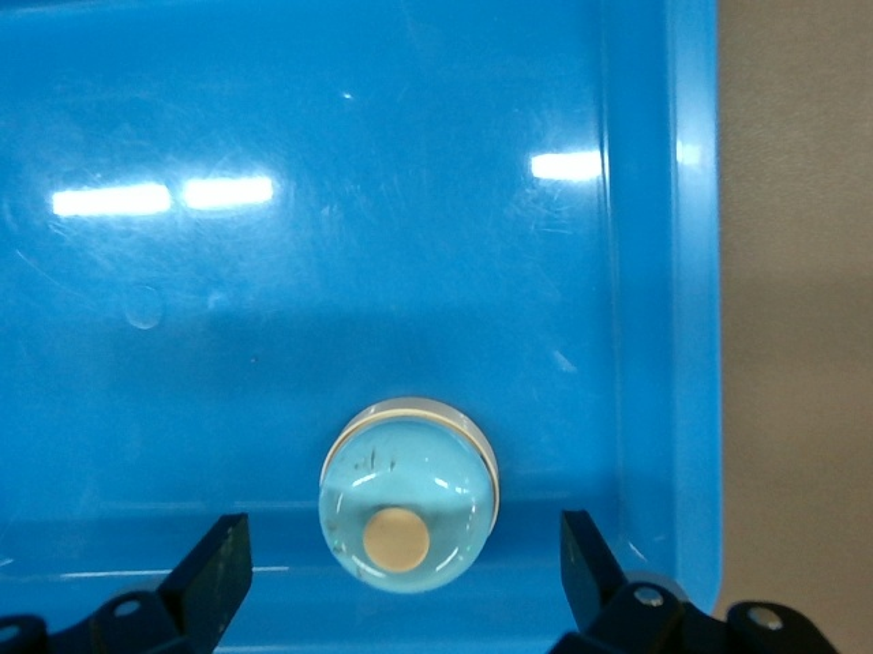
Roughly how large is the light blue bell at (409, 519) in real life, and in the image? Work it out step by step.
True size ≈ 6.3 cm
Edge pixels: (409, 398), (409, 592)
Apparent size = 592 - 398 = 194 px
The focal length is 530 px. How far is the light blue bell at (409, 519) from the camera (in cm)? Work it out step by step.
Distance from the camera = focal length * true size / apparent size = 530 * 6.3 / 194 = 17.2 cm
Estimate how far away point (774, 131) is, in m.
0.175
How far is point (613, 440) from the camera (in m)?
0.189
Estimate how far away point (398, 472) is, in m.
0.163
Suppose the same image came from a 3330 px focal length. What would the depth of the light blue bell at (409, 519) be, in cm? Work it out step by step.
Distance from the camera = focal length * true size / apparent size = 3330 * 6.3 / 194 = 108.1 cm
